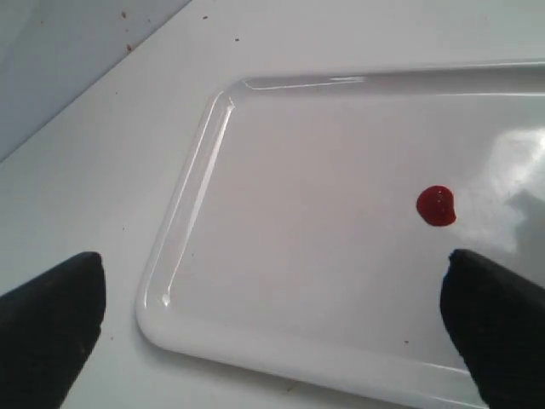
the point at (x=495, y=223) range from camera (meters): 0.217
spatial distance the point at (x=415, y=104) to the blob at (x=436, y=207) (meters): 0.074
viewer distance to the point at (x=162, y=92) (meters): 0.345
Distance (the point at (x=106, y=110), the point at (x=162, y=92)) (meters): 0.051
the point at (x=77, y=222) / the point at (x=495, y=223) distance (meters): 0.265
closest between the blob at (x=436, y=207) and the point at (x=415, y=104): blob at (x=436, y=207)
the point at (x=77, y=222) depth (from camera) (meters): 0.298
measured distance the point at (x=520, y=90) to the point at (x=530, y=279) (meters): 0.115
